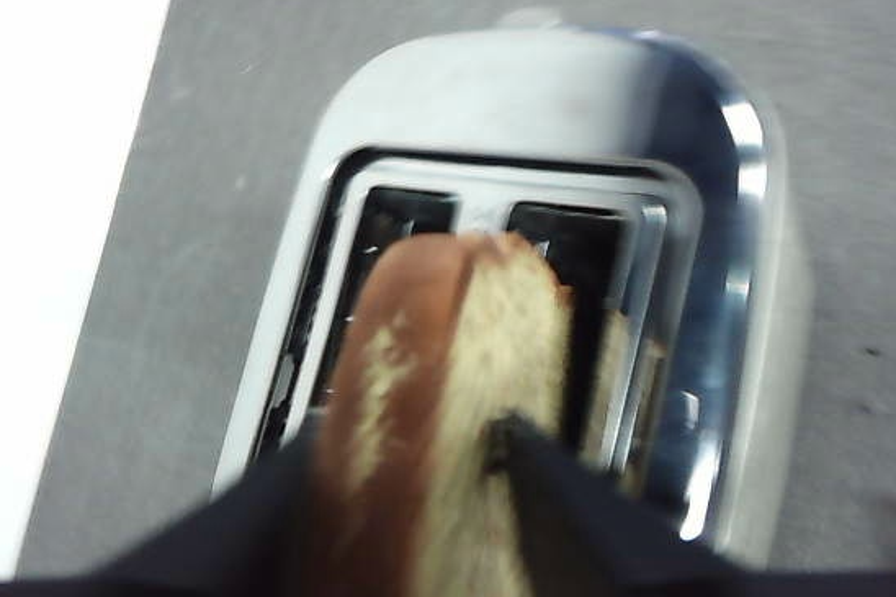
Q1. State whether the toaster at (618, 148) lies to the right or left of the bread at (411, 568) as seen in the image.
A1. right

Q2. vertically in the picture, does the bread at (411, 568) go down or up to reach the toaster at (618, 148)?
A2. up

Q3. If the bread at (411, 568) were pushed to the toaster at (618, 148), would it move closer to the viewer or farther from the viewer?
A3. farther

